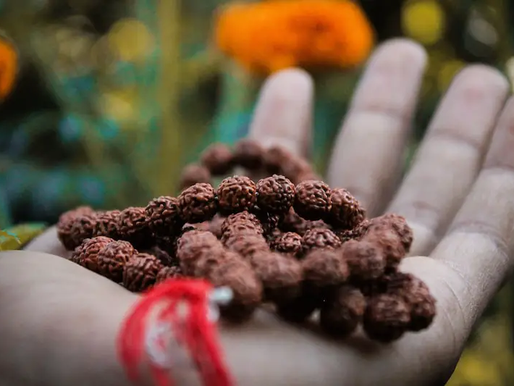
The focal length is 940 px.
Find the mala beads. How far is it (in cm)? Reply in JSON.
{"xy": [263, 248], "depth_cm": 22.3}
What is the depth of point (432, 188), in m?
0.31
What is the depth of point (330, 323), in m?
0.22
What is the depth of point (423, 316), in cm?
22.0
